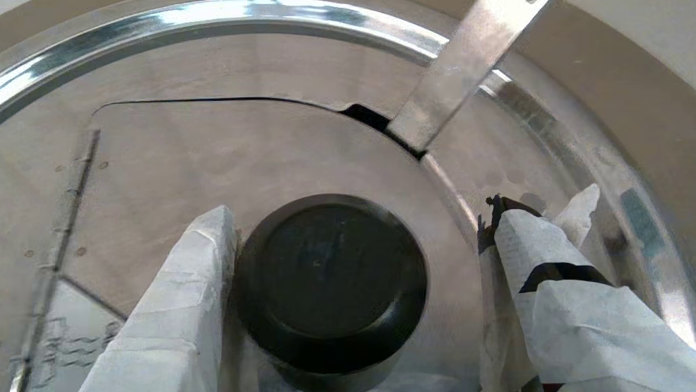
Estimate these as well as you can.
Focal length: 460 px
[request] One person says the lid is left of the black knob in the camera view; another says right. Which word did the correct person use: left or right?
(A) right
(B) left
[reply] (B) left
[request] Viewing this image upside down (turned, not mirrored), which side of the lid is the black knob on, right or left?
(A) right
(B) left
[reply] (B) left
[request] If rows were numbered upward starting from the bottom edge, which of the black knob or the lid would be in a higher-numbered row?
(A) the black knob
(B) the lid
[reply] (B) the lid
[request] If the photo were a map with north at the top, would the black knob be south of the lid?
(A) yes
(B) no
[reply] (A) yes
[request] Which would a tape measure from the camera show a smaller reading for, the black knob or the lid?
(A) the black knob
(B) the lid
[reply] (A) the black knob
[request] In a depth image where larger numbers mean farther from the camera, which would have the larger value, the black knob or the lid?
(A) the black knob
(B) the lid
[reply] (B) the lid
